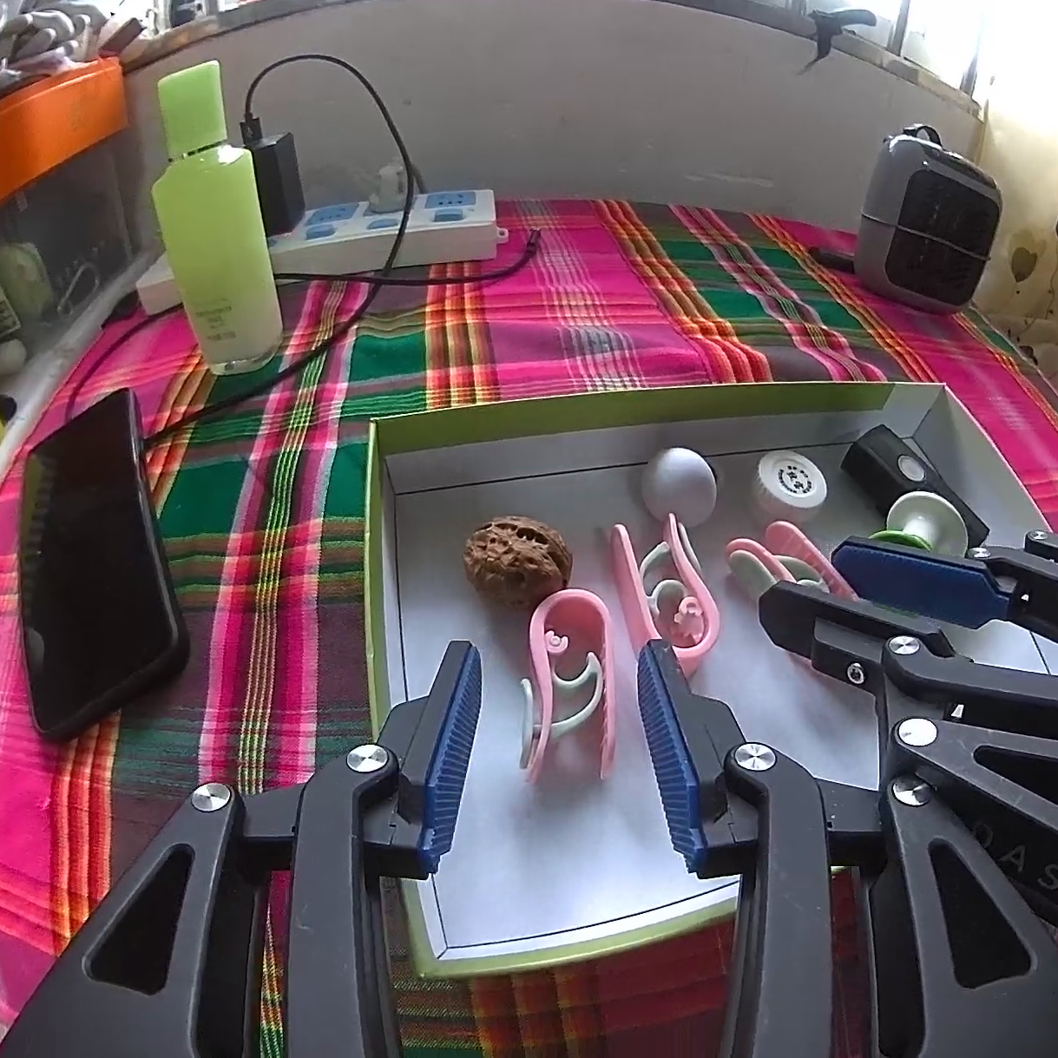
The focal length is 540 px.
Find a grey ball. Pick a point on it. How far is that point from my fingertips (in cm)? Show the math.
Where the fingertips would meet: pixel (556, 658), depth ≈ 13.1 cm
Grey ball: pixel (678, 485), depth ≈ 16.1 cm
Forward = object depth − fingertip depth = 16.1 − 13.1 = 3.0 cm
Right of the fingertips ≈ 3.7 cm
Down from the fingertips ≈ -4.5 cm
Distance = √(forward² + right² + down²) = √(3.0² + 3.7² + (-4.5)²) = 6.6 cm
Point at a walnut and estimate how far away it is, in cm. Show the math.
Location: (515, 558)
Edges: (475, 588), (558, 532)
Span in pixels = √((558 − 475)² + (588 − 532)²) = 100 px
True span ≈ 2.8 cm
Distance from the camera = focal length × true span ÷ span in pixels = 540 × 2.8 ÷ 100 = 15.1 cm
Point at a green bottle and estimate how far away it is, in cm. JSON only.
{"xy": [214, 224], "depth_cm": 16.8}
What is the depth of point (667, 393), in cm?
16.9
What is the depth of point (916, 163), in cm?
24.1
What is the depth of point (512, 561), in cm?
13.8
